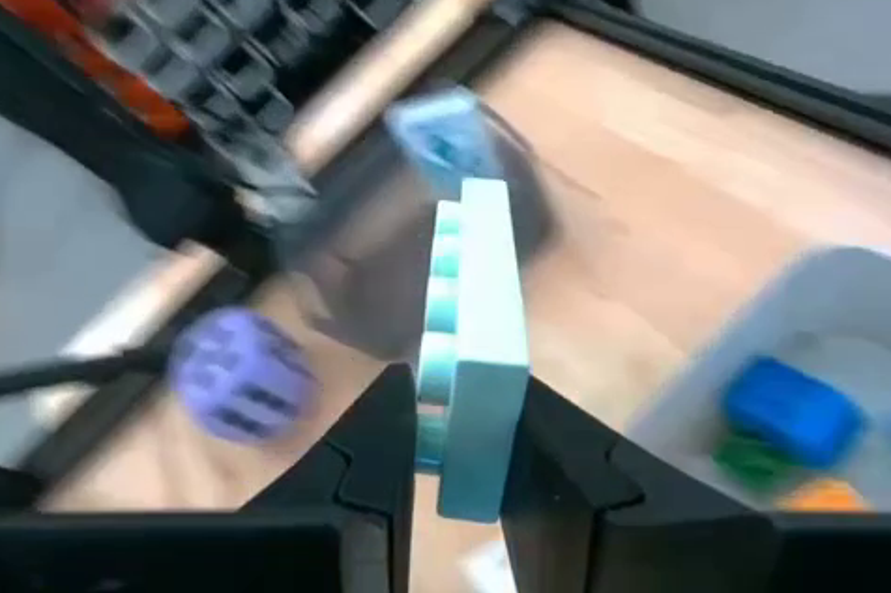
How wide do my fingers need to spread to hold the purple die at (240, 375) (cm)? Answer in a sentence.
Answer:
The real-world width of the purple die at (240, 375) is close to 11.2 centimeters.
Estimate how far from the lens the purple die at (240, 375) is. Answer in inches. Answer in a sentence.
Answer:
From the lens, the purple die at (240, 375) is about 17.7 inches away.
